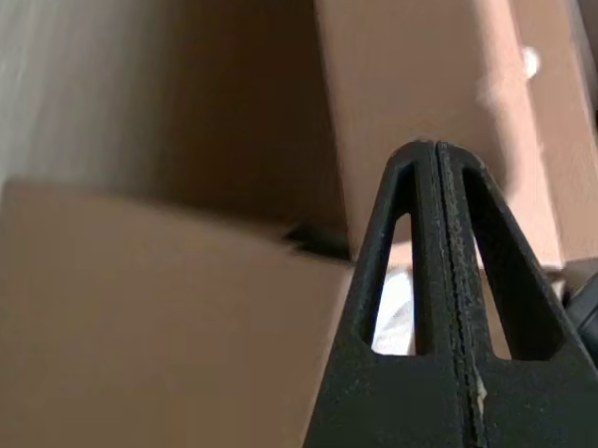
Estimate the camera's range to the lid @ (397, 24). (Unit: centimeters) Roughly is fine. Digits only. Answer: 18
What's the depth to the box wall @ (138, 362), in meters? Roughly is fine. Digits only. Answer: 0.19
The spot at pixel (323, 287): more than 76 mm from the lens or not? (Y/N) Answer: Y.
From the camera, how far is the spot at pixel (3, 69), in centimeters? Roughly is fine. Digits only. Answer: 20
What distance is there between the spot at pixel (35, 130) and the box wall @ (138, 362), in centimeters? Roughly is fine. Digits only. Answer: 8
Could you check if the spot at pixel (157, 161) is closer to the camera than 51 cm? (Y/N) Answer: Y.
